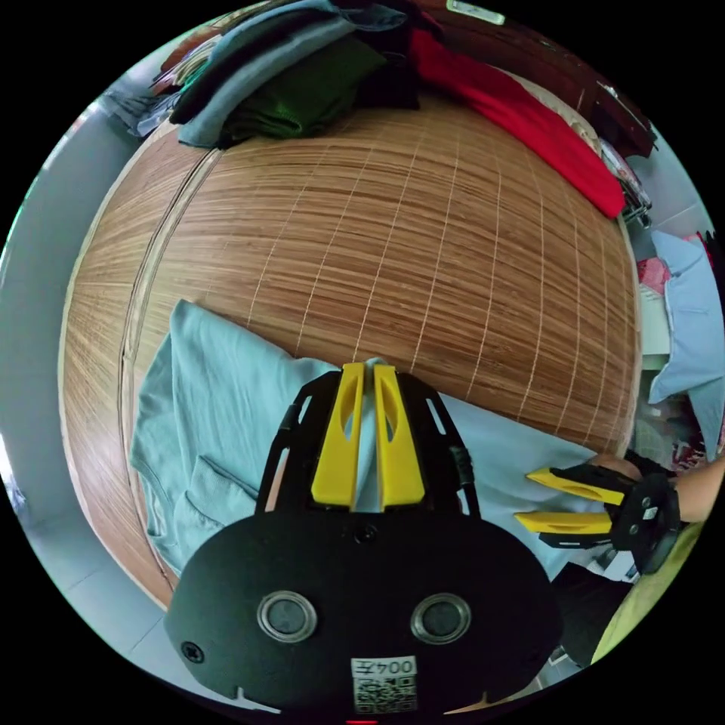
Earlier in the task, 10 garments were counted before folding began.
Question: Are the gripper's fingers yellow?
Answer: Yes, they're yellow.

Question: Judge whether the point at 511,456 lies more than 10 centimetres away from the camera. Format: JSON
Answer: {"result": true}

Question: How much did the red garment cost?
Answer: The photo doesn't show what the red garment cost, so I can't tell.

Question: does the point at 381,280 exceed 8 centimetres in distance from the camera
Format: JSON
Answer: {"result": true}

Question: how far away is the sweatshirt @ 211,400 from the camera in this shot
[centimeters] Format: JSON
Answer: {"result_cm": 16.7}

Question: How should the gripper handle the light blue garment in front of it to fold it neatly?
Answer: Pinch it firmly by the edge, lift it gently, and lay it over smoothly so it doesn't wrinkle.

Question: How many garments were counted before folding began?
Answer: 10 garments.

